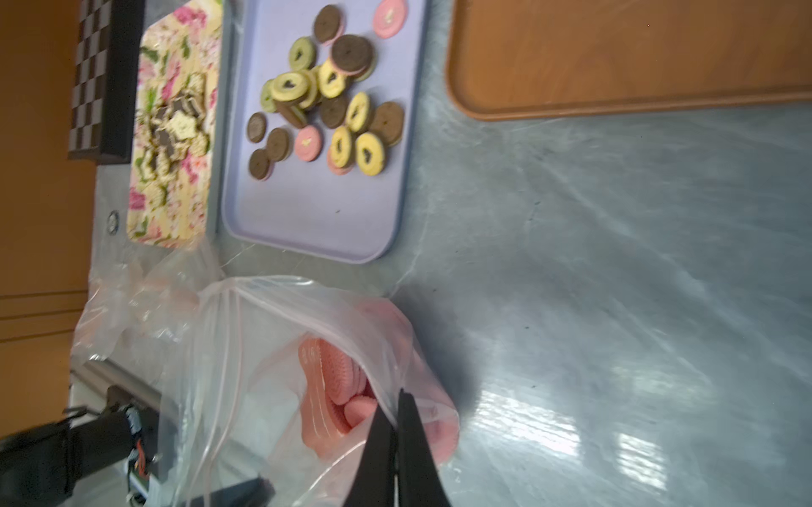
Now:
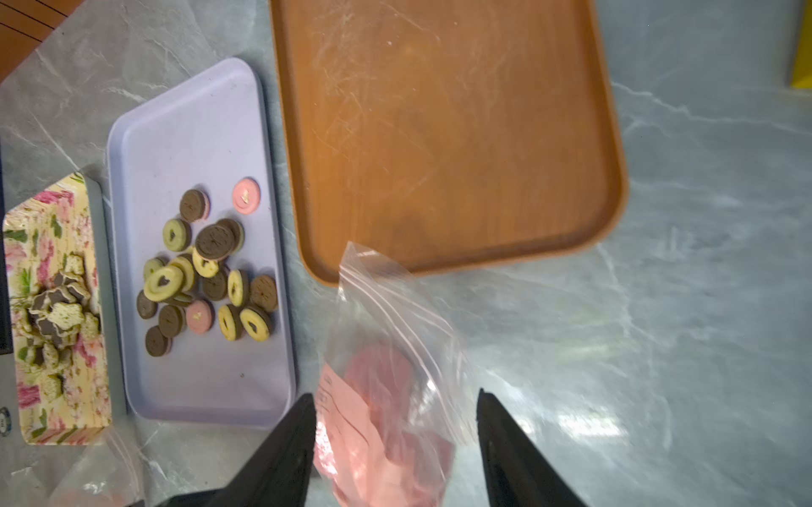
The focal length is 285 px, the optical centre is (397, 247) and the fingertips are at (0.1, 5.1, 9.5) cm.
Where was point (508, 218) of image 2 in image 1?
[777, 50]
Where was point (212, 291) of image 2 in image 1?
[328, 117]
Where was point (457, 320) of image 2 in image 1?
[633, 186]
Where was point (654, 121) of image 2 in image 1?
out of view
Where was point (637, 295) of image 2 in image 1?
out of view
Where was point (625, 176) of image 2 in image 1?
out of view
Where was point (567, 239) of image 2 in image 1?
out of view
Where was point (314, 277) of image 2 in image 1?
[455, 105]
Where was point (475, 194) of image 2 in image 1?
[725, 14]
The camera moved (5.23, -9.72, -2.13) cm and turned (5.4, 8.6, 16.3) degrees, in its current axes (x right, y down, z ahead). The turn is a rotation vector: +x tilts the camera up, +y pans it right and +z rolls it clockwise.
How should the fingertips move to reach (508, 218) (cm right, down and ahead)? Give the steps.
Same point in image 1: (777, 50)
Lens distortion: small
With the camera's turn undone = (777, 50) rotated by (-5.4, -8.6, -16.3) degrees = (610, 39)
Disparity in y = 39 - 218 = -179 px
Pixels from centre = 39 - 247 = -208 px
Depth = (focal length * move down - pixels from centre * move ahead) / disparity = (285 * (-9.72) - (-208) * (-2.13)) / (-179) = (-2770.2 - 443.04) / (-179) = -3213.24 / (-179) = 18.0 cm
Right of the camera ≈ 7.1 cm
Down from the camera ≈ -1.7 cm
From the fingertips = (right, down, depth) - fingertips = (7.1, -1.7, 18.0) - (0.1, 5.1, 9.5) = (7.0, -6.8, 8.5) cm
Would the fingertips close on that exact spot? no
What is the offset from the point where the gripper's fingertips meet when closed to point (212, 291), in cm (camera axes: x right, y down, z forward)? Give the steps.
Same point in image 1: (328, 117)
Lens distortion: small, but non-square pixels can throw off triangulation
Depth by eye ≈ 27.0 cm
Right of the camera ≈ -17.5 cm
Down from the camera ≈ 3.9 cm
From the fingertips = (right, down, depth) - fingertips = (-17.5, 3.9, 27.0) - (0.1, 5.1, 9.5) = (-17.6, -1.2, 17.5) cm
Would the fingertips close on that exact spot? no
